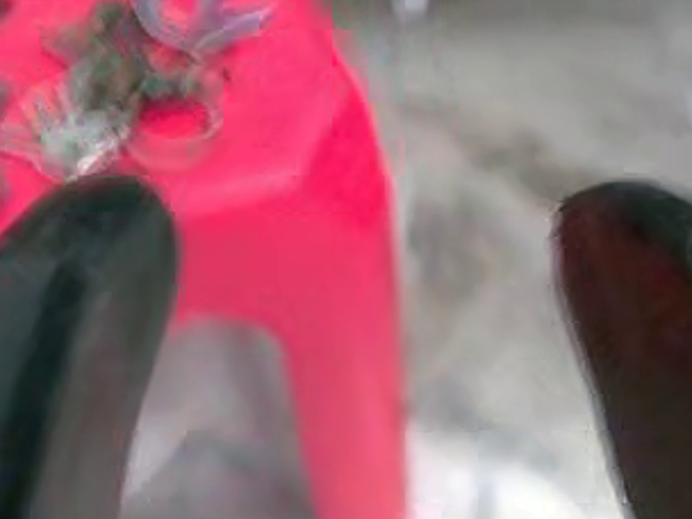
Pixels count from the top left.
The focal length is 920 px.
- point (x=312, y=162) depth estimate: 32.9 cm.
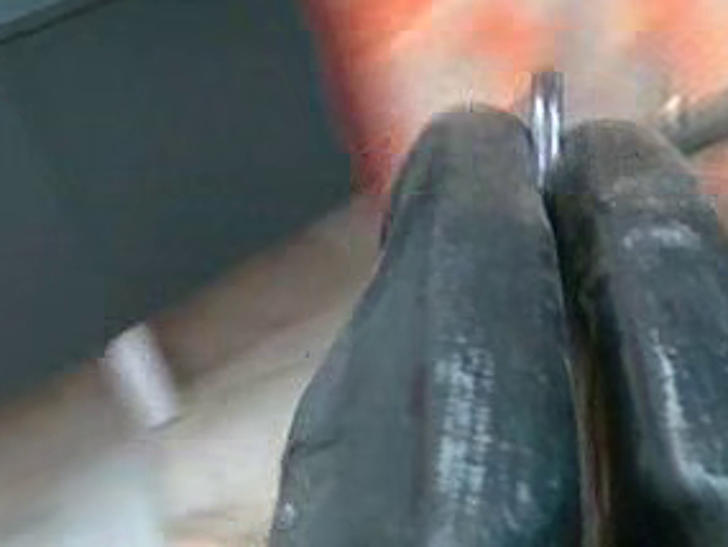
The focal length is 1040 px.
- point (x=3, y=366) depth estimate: 100.3 cm.
